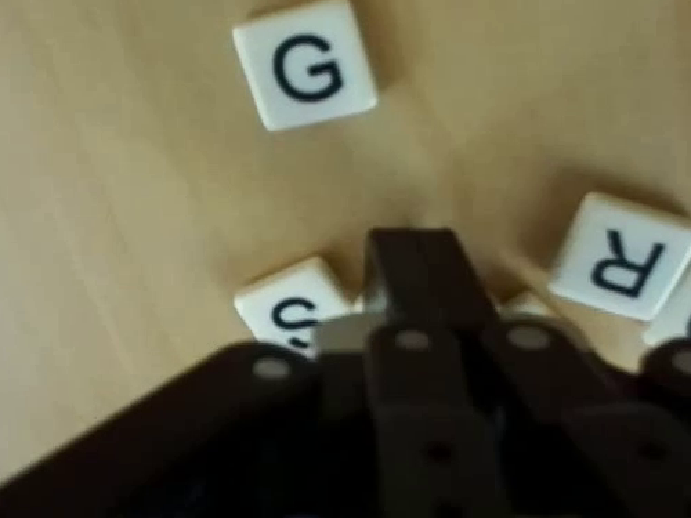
<question>how far past the spot at (x=394, y=163) is the spot at (x=35, y=340), depth-wise
(in centimeters)</question>
<answer>2.8 cm</answer>
<question>Verify: the spot at (x=433, y=460) has smaller depth from the camera than the spot at (x=24, y=462). Return a boolean.</question>
<answer>True</answer>
<question>Looking at this photo, would you say the spot at (x=123, y=395) is nearer to the camera than the spot at (x=373, y=101)? Return a boolean.</question>
<answer>False</answer>
<question>For this image, determine the depth of the spot at (x=556, y=136). (in centimeters)</question>
<answer>16.3 cm</answer>
